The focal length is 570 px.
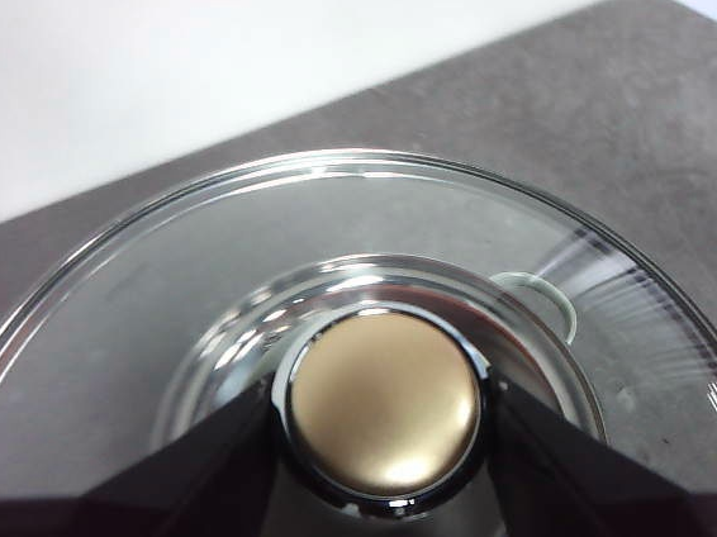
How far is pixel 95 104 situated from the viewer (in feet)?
1.914

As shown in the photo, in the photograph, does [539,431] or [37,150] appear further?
[37,150]

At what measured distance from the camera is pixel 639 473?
0.083 m

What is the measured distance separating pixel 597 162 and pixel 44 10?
1.856 feet

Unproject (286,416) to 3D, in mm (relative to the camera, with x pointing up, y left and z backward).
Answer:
(-27, 13, -106)

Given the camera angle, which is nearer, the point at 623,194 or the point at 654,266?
the point at 654,266

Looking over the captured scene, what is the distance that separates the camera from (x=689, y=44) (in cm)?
80.4

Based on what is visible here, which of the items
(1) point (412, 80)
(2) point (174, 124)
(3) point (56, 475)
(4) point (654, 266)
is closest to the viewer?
(4) point (654, 266)

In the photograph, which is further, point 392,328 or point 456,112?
point 456,112

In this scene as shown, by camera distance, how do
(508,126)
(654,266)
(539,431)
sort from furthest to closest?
1. (508,126)
2. (654,266)
3. (539,431)

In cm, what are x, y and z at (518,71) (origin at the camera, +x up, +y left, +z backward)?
(26.4, -21.5, -76.7)

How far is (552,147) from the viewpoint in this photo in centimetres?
66.7

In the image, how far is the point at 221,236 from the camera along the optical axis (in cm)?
20.6

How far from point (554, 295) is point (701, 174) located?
1.547 ft

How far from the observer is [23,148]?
22.61 inches

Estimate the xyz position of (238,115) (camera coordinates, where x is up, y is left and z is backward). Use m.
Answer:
(0.179, 0.140, -0.683)

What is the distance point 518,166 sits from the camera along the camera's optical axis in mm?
647

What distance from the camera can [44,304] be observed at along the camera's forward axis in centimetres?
17.9

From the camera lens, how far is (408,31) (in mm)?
732

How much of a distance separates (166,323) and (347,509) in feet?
0.451

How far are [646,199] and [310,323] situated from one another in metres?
0.592

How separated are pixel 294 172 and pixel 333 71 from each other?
549 millimetres

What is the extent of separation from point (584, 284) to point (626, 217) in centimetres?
43.0
